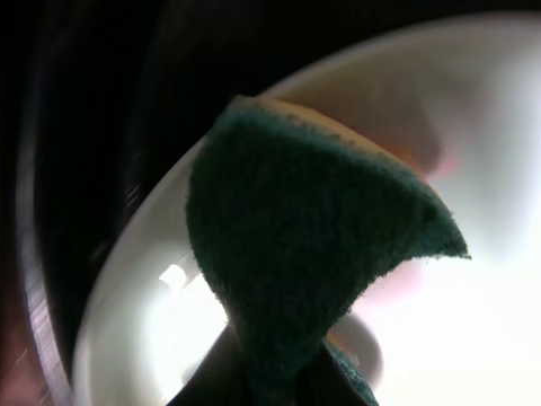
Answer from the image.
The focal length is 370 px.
Which one is closer up, the spot at (398, 218) or the spot at (486, 170)?
spot at (398, 218)
Depth-wise, the spot at (170, 360) or the spot at (255, 17): which comes first?
spot at (255, 17)
Is the spot at (188, 108) less than 100 millimetres away from where the picture was taken?
yes
how far apart the spot at (170, 360) and the spot at (398, 218)
Measure in millimetres.
77
distance from the spot at (255, 17) to the spot at (210, 243)? Measure in millimetres.
49
